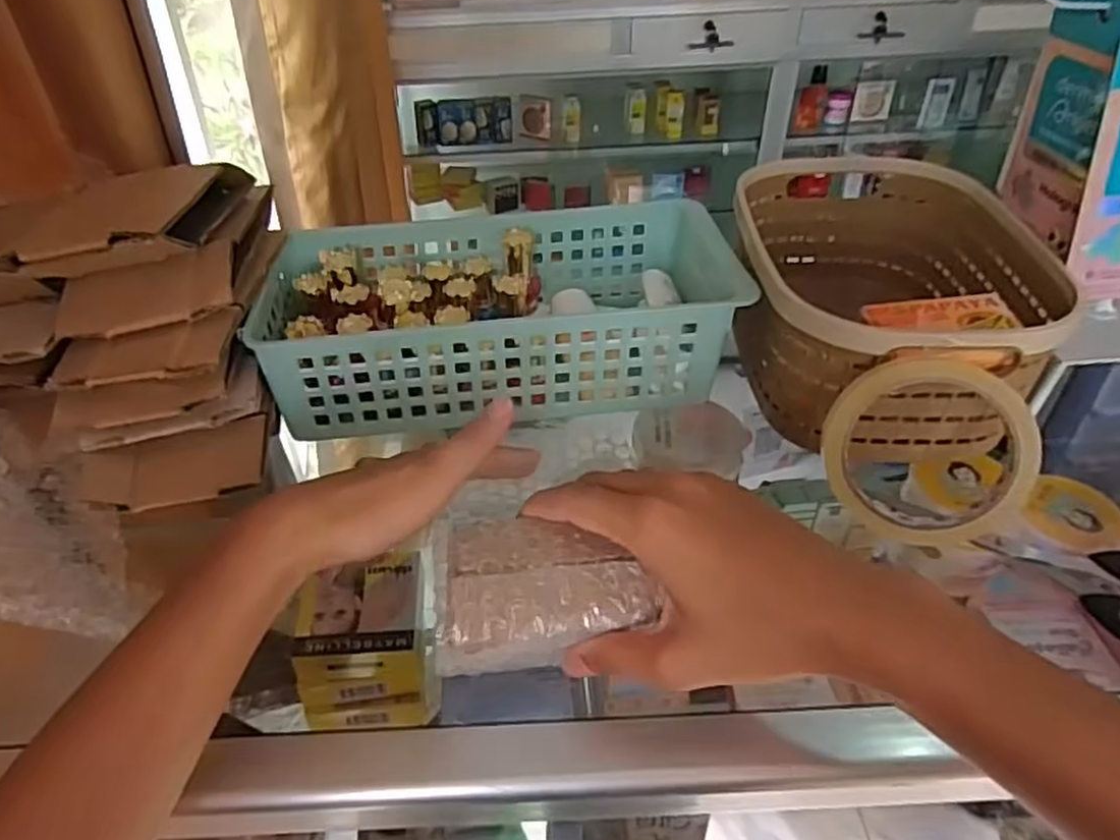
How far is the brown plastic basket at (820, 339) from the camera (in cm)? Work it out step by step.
Edge pixels: (738, 309), (1083, 309)
Physical size: about 21.8 cm
Apparent size = 1083 - 738 = 345 px
Focal length: about 740 px
Distance = focal length * physical size / apparent size = 740 * 21.8 / 345 = 46.8 cm
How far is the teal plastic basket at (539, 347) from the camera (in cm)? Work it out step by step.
Edge pixels: (244, 344), (758, 299)
Physical size: about 34.9 cm
Apparent size = sqrt((758 - 244)^2 + (344 - 299)^2) = 516 px
Distance = focal length * physical size / apparent size = 740 * 34.9 / 516 = 50.1 cm
